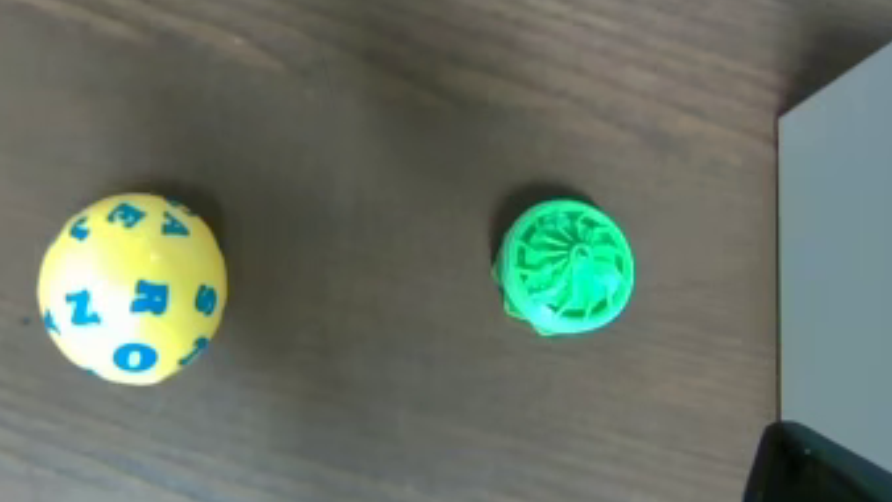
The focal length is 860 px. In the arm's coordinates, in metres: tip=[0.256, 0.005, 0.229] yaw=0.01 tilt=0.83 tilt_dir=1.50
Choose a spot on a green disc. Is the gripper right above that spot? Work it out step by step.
Green disc: at (563, 260)
Where the gripper would land: (262, 487)
Error right in the picture ≈ 0.110 m
Error up in the picture ≈ 0.083 m
Picture right, in the arm's axes = (cos(yaw), sin(yaw)) = (cos(0.01), sin(0.01)) = (1.000, 0.010)
Picture up, in the arm's axes = (-sin(yaw), cos(yaw)) = (-0.010, 1.000)
Move = error right × picture right + error up × picture up = 0.110 × (1.000, 0.010) + 0.083 × (-0.010, 1.000) = (0.109, 0.084) m
Goal = tip + move = (0.256, 0.005) + (0.109, 0.084) = (0.365, 0.089) m
Distance to move = √(0.109² + 0.084²) = 0.138 m
Lined up (within 0.02 m)? 0.138 ≥ 0.02, so no
